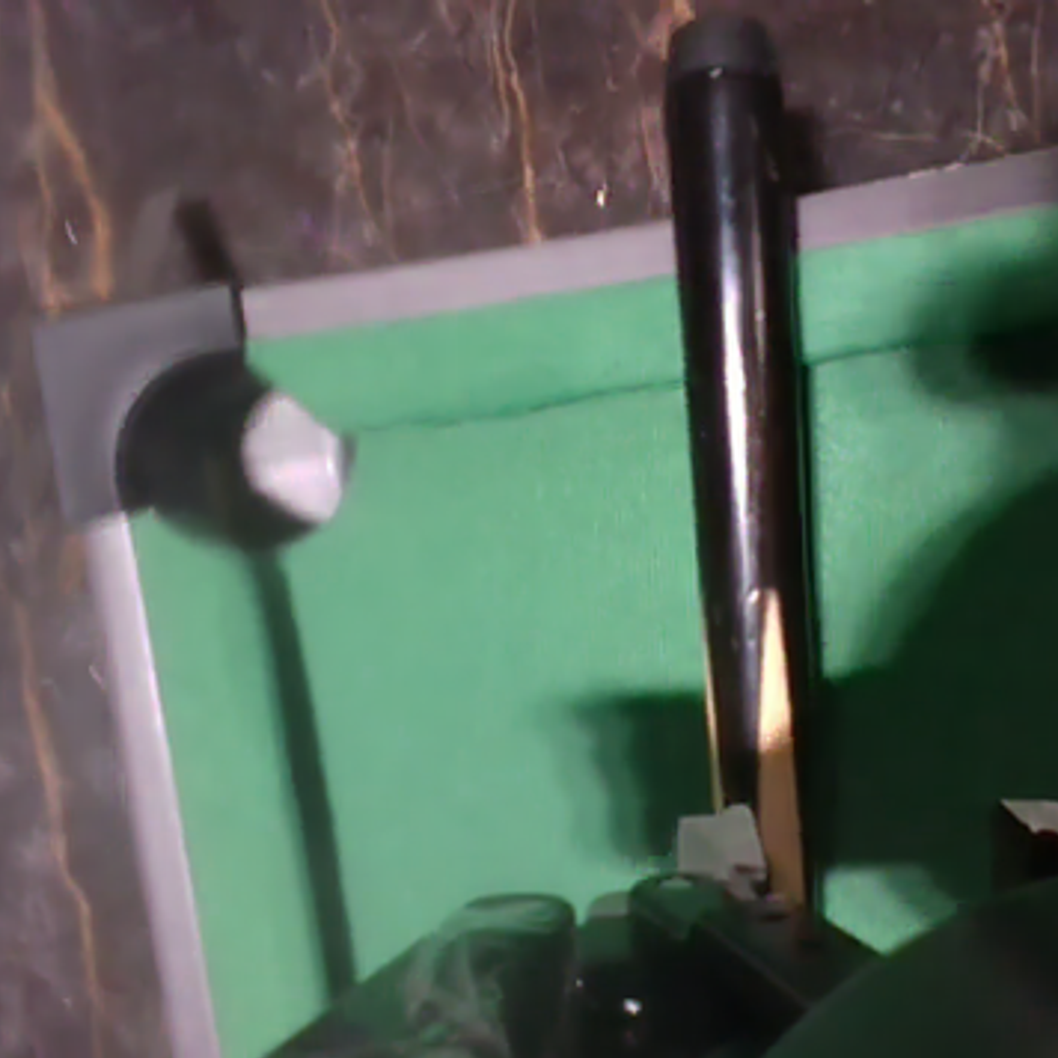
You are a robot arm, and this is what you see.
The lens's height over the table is 306mm.
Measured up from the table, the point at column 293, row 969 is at 68mm.
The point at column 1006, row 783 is 56mm above the table.
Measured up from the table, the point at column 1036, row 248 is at 72mm.
